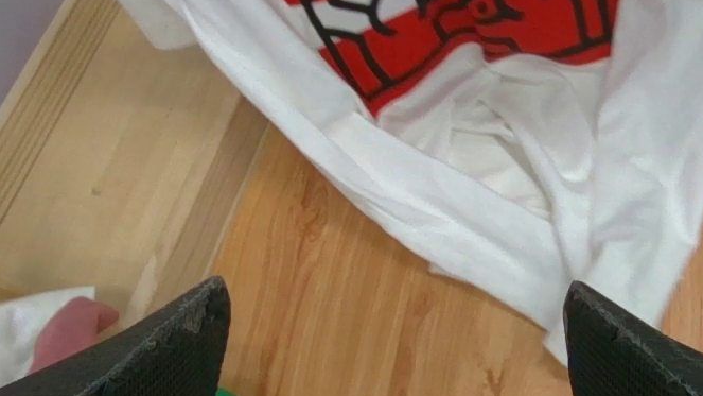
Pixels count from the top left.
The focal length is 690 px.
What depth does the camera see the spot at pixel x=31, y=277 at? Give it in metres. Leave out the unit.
0.599

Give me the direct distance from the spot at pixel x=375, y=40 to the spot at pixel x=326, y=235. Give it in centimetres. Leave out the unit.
16.0

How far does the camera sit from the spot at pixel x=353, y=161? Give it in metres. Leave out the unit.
0.461

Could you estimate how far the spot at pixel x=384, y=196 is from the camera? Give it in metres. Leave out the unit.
0.454

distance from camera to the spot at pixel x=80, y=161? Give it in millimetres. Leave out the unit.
642

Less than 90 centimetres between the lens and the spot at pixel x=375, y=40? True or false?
true

